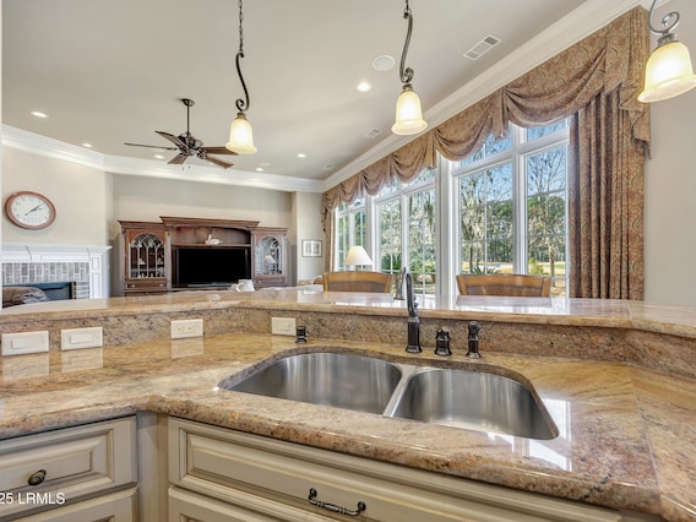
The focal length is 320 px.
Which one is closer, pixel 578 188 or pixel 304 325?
pixel 304 325

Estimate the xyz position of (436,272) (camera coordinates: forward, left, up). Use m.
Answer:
(3.85, -1.10, -0.15)

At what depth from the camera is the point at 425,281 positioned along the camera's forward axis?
418 centimetres

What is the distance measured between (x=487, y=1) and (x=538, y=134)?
3.94ft

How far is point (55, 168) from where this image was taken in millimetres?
4732

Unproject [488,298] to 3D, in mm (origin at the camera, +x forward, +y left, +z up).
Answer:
(1546, -702, -187)

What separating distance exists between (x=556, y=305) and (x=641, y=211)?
1266 millimetres

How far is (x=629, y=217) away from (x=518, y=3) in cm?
160

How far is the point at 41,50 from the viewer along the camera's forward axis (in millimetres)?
2664

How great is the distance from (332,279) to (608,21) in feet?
8.60

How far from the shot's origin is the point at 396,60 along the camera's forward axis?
2.72m

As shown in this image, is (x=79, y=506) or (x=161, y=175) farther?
(x=161, y=175)

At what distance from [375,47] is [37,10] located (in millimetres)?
2341

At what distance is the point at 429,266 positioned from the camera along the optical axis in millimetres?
4134

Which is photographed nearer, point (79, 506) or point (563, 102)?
point (79, 506)

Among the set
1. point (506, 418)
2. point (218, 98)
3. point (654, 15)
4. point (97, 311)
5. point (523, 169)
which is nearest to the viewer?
point (506, 418)

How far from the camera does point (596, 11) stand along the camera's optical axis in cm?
205

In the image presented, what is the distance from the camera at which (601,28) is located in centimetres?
206

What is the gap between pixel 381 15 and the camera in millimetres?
2215

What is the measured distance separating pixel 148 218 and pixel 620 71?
6.48m

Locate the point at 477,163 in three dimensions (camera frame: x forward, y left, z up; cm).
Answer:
(337, -141, 105)

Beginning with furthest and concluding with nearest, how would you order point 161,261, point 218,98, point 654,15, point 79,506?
point 161,261
point 218,98
point 654,15
point 79,506

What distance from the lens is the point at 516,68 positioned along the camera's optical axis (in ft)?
8.59
